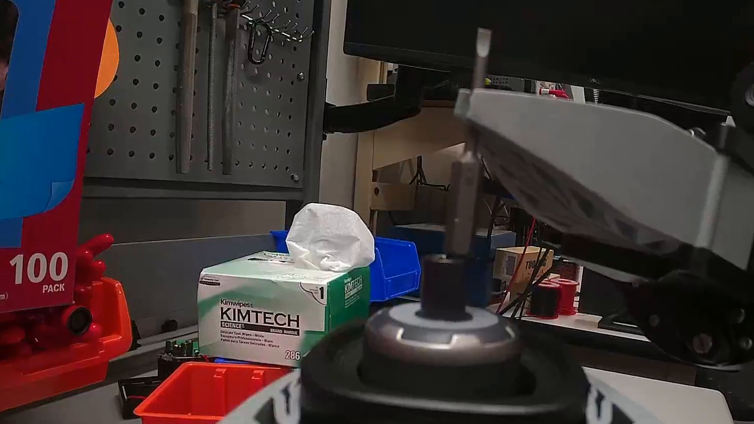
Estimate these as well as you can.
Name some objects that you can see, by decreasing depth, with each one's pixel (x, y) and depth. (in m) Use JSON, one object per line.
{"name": "blue plastic bin", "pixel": [395, 270], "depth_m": 0.662}
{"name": "Kimtech wipes box", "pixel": [263, 307], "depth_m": 0.397}

